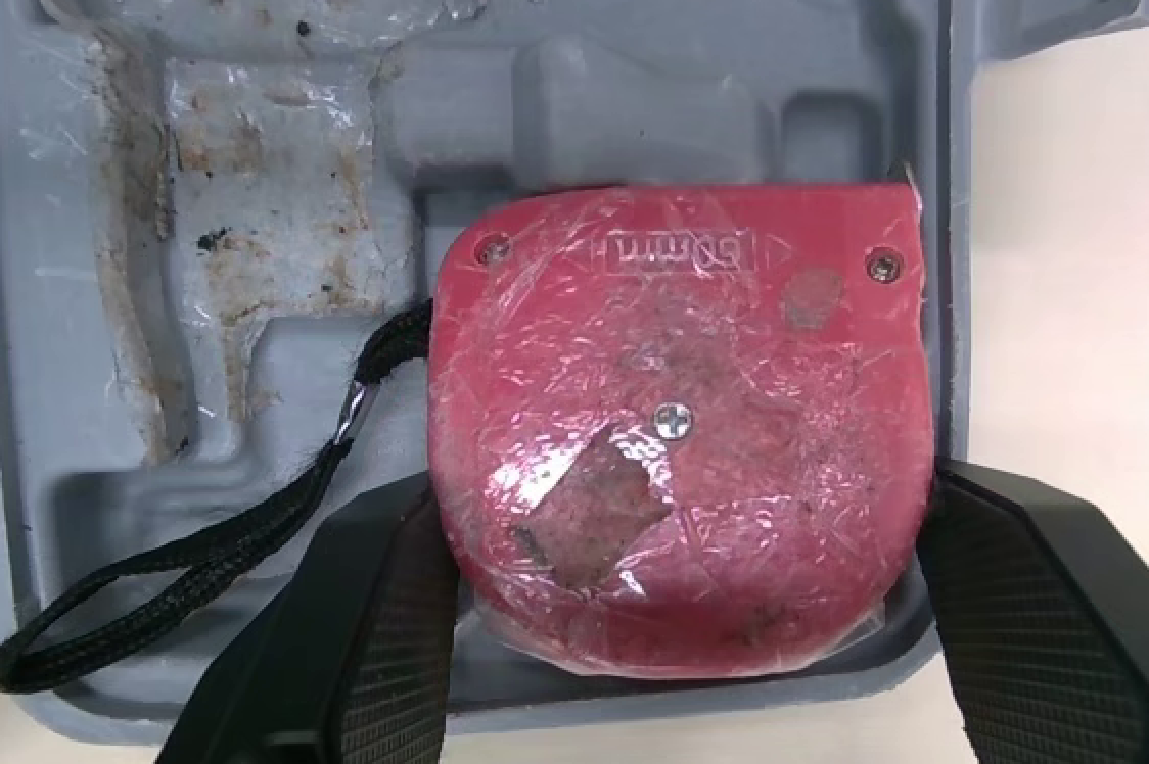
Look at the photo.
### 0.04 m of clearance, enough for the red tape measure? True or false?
False.

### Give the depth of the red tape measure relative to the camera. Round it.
Around 0.09 m.

